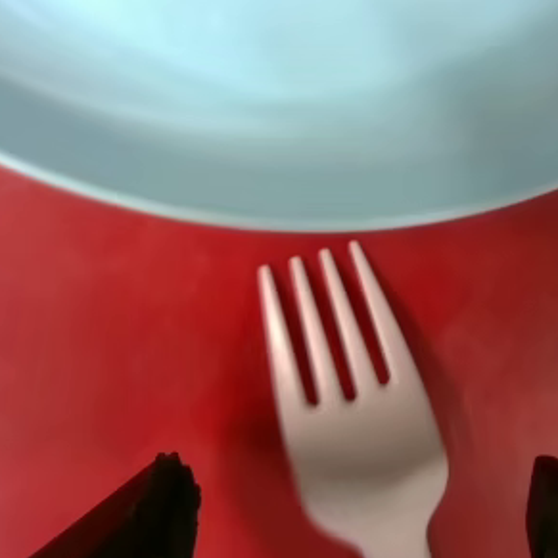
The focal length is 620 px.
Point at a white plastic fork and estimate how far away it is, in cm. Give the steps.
Location: (365, 447)
Edges: (291, 458), (432, 417)
Apparent size = √((432 - 291)² + (458 - 417)²) = 147 px
Real size ≈ 2.6 cm
Depth = focal length × real size / apparent size = 620 × 2.6 / 147 = 11.0 cm
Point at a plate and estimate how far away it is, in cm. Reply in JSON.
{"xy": [219, 77], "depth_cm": 9.7}
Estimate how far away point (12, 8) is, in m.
0.090
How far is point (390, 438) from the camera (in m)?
0.110
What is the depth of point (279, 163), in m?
0.095
